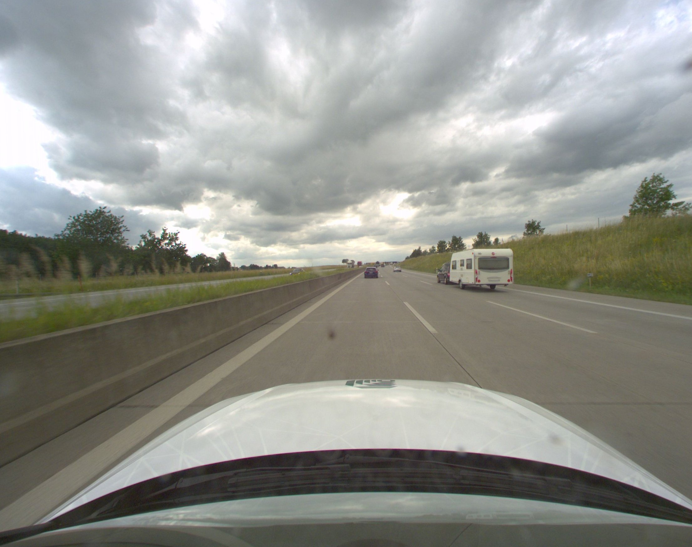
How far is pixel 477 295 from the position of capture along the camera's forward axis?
592 inches

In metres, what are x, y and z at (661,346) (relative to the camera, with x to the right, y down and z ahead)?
(5.68, 1.31, 5.12)

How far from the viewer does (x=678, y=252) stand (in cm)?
1671

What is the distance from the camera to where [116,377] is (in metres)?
3.77

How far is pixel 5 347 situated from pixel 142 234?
56187 millimetres

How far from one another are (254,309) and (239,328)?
109 cm

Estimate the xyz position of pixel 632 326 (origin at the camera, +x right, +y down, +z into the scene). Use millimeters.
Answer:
(6823, 1253, 6800)

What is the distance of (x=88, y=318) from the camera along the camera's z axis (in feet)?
12.7

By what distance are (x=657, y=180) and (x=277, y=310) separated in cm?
4360

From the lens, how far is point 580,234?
3212 cm

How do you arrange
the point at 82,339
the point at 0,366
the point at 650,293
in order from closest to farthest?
the point at 0,366
the point at 82,339
the point at 650,293

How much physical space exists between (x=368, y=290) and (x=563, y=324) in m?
12.6

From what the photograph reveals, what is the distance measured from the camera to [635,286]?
16210 millimetres

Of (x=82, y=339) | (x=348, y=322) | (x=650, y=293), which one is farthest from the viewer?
(x=650, y=293)

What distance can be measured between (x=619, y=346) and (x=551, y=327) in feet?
5.89

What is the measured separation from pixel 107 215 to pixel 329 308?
42.8m

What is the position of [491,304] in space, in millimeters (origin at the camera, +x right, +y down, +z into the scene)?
(5592, 1182, 11298)

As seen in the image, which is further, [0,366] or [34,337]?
[34,337]

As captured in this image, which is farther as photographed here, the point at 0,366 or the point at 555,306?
the point at 555,306

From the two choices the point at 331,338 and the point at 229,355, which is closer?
the point at 229,355

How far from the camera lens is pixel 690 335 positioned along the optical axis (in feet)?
19.3

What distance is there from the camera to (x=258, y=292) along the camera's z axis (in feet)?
27.9

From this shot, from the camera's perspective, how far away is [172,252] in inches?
1984
